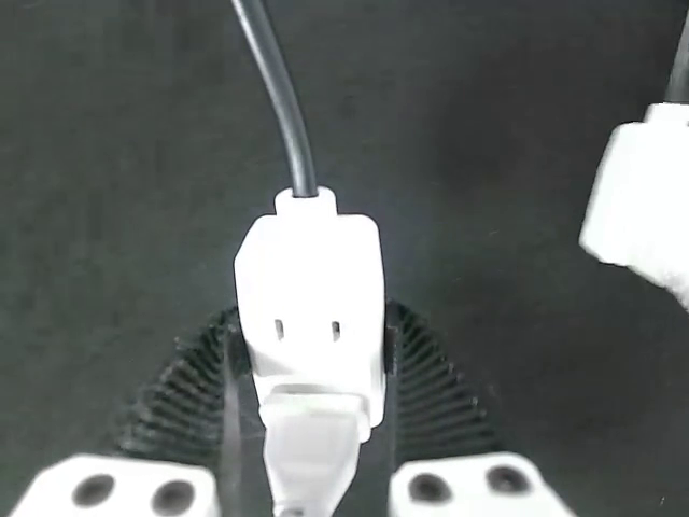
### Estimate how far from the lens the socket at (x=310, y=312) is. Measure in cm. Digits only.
12

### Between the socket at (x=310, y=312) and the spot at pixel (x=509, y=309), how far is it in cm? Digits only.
12

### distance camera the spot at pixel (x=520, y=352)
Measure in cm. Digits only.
21

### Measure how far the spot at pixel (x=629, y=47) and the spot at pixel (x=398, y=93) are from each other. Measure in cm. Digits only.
8

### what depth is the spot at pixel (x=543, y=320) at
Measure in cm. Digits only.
21

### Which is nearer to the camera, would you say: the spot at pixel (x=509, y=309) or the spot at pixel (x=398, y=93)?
spot at pixel (x=398, y=93)

